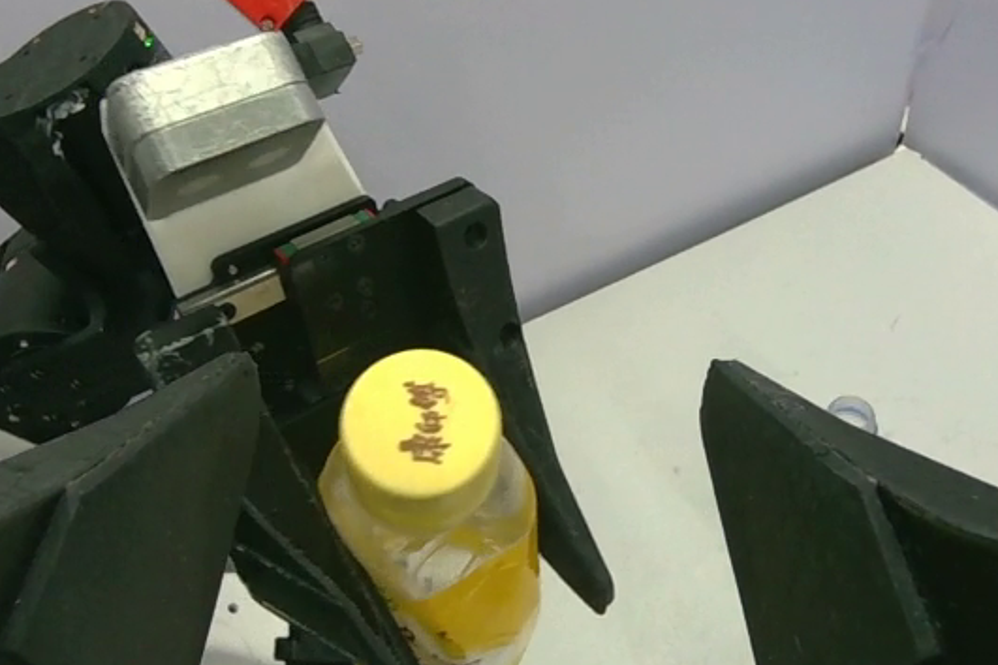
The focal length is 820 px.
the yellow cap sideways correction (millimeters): left: 11
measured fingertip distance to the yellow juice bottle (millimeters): 23
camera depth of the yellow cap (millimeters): 150
